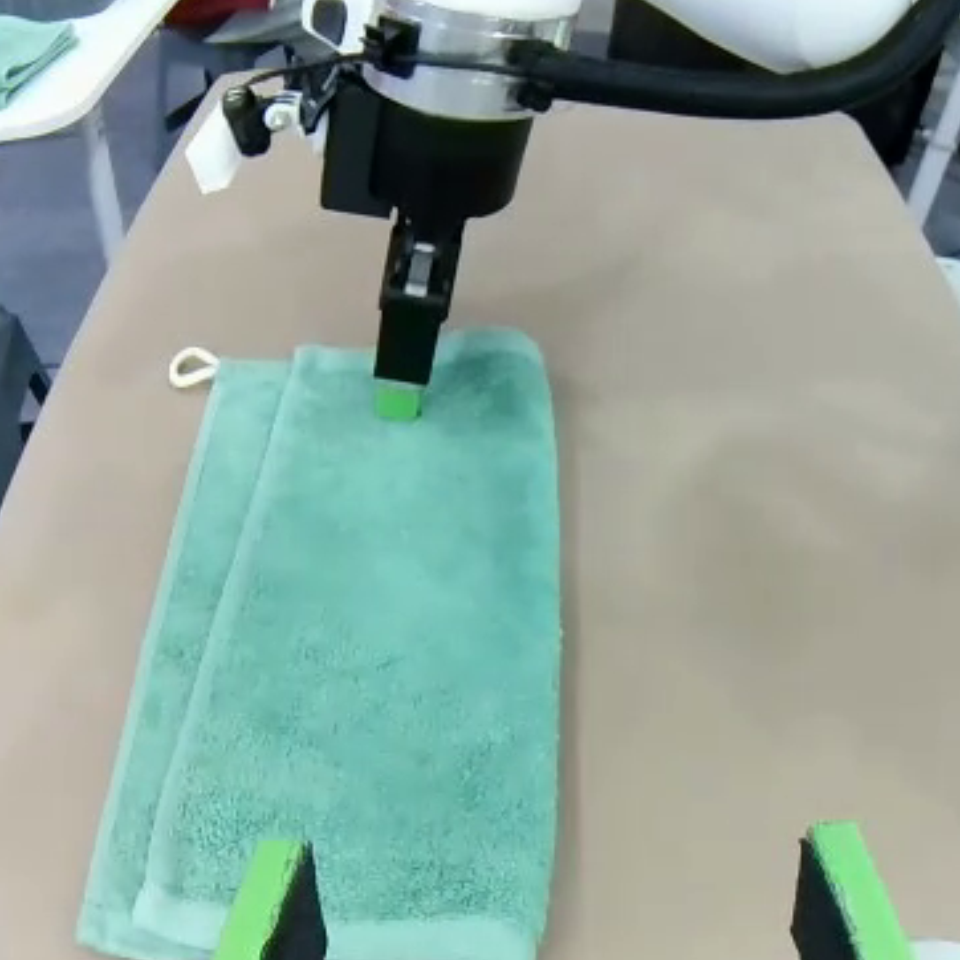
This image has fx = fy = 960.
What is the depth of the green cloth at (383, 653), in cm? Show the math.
Actual span ≈ 19.0 cm
Endpoints: (148, 628), (557, 673)
Span in the image = √((557 - 148)² + (673 - 628)²) = 411 px
Distance = focal length × actual span / span in the image = 960 × 19.0 / 411 = 44.4 cm
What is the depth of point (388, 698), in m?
0.412
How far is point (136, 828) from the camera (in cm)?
36.4
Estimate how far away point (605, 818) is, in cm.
39.1
